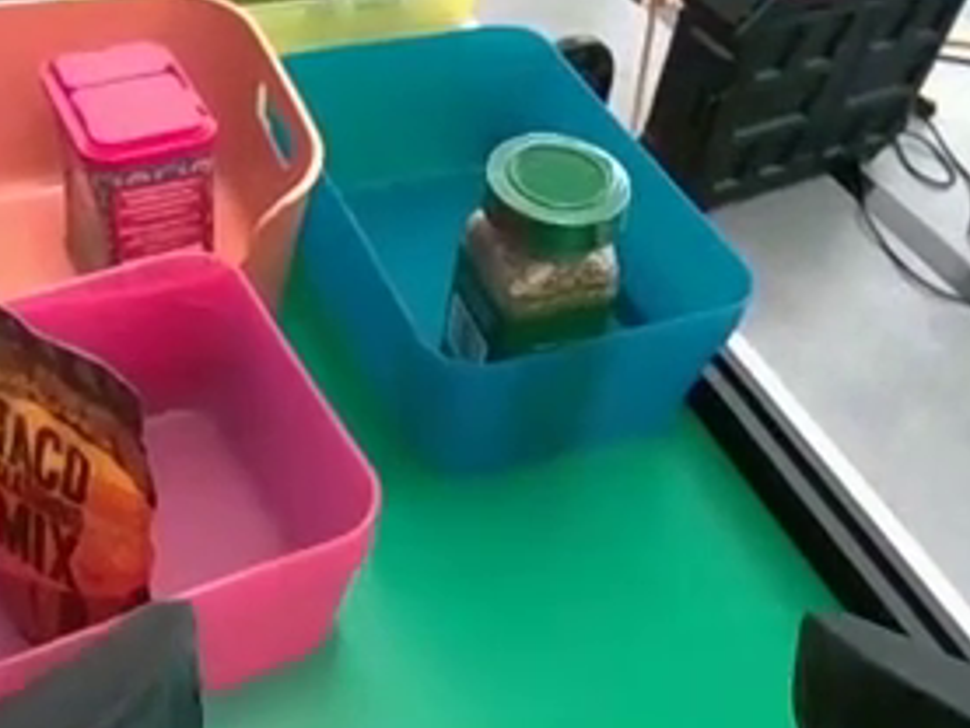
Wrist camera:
Input: How far from the blue bin at (414, 99) is the green-topped jar at (541, 274)? In m, please. Return JSON.
Output: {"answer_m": 0.179}
Input: Not the length, the width: how wide is the green-topped jar at (541, 274)? In m, please. Return JSON.
Output: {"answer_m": 0.049}
Input: Would you say the blue bin at (414, 99) or the green-topped jar at (541, 274) is farther from the camera? Return JSON.
Output: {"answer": "blue bin"}
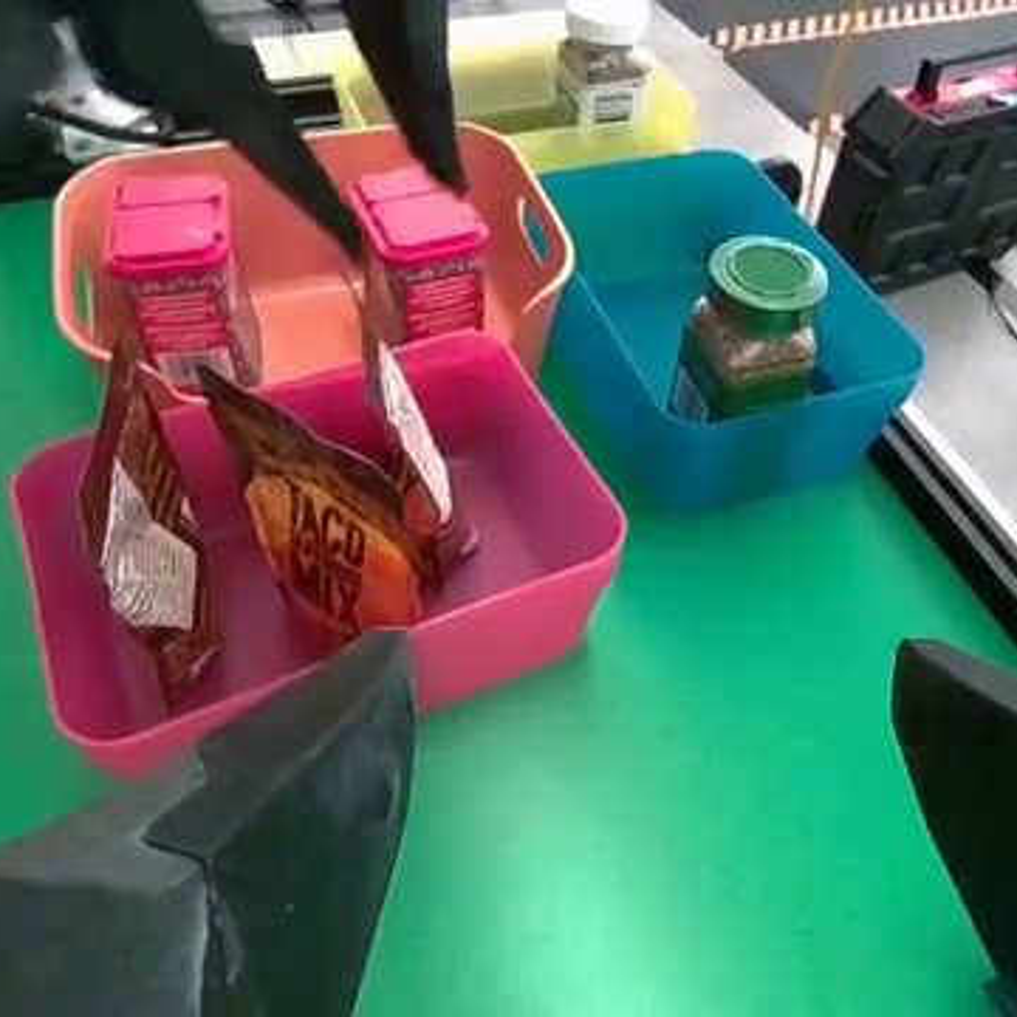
Input: How far from the green-topped jar at (750, 334) is the orange bin at (303, 286)? In m, please. Return JSON.
Output: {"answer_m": 0.253}
Input: Not the length, the width: how wide is the blue bin at (651, 210)? In m, please. Return JSON.
Output: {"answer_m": 0.210}
Input: Would you say the orange bin at (303, 286) or the green-topped jar at (750, 334) is farther from the camera? Return JSON.
Output: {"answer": "orange bin"}
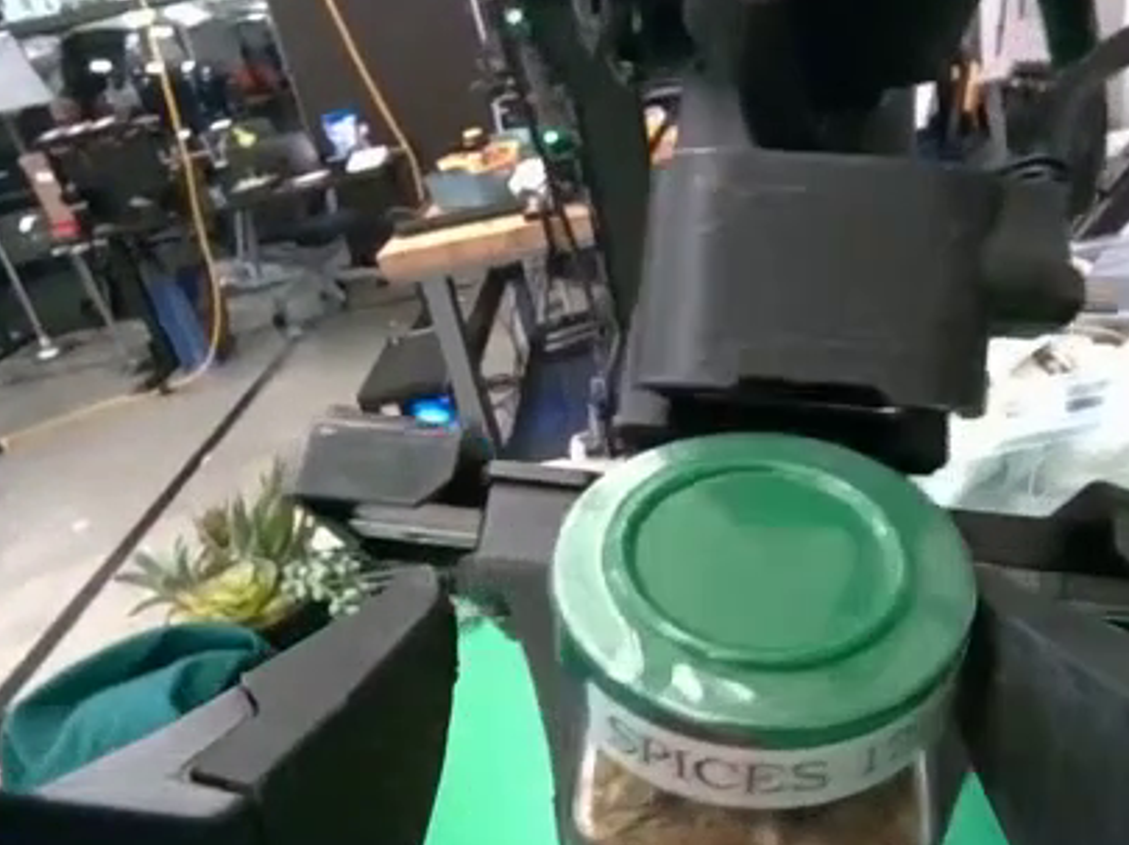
Input: Not the length, the width: how wide is the lid at (762, 578)? In m, please. Return JSON.
Output: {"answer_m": 0.044}
